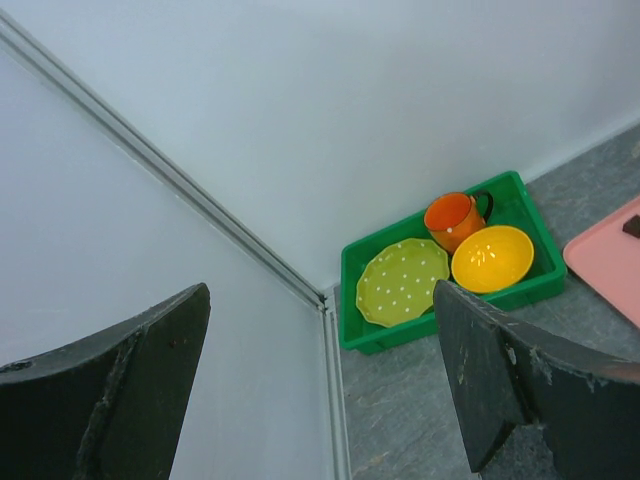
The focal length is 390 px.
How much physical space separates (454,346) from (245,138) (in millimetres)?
613

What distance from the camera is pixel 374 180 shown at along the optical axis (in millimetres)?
742

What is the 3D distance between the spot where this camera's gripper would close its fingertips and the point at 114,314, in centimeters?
42.1

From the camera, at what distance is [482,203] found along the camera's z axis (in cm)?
70.5

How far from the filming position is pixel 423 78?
62.3cm

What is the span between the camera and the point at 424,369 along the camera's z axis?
0.625m

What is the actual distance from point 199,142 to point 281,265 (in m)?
0.305

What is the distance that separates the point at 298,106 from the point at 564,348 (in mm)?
617

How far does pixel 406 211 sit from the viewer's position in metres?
0.796

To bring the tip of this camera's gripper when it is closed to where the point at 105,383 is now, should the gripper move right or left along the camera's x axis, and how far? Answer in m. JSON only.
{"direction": "left", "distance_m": 0.043}

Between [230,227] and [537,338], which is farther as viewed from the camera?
[230,227]

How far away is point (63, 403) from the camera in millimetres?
66

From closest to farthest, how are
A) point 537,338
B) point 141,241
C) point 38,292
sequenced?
point 537,338 → point 38,292 → point 141,241

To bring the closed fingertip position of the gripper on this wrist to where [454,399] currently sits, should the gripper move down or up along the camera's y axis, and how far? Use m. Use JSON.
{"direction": "down", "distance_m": 0.033}

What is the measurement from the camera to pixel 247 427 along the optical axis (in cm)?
56.5

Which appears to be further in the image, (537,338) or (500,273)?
(500,273)

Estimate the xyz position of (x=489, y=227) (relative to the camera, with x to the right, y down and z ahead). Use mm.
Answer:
(272, -24, 650)

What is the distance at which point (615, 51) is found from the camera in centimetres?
61.0

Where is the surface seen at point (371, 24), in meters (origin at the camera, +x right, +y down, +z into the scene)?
(0.066, -0.318, 0.568)

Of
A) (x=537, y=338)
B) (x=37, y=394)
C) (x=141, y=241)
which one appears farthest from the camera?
(x=141, y=241)

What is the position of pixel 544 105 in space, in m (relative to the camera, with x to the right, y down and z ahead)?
(0.372, -0.232, 0.661)

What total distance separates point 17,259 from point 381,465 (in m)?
0.539

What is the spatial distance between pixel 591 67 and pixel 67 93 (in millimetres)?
819

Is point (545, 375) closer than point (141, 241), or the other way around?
point (545, 375)

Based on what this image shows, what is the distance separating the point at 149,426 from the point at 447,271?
2.119 ft

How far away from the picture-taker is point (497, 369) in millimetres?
95

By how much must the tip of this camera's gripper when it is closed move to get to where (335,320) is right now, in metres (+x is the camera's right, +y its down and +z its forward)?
(0.022, 0.150, 0.694)
